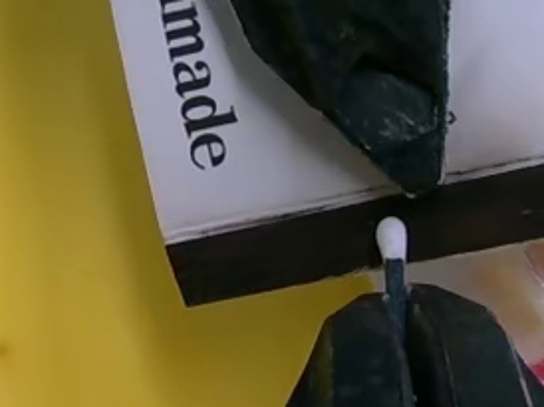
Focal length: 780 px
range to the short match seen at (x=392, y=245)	106 mm.
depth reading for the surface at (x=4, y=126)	172 mm.
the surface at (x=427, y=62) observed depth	100 mm.
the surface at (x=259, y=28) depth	108 mm.
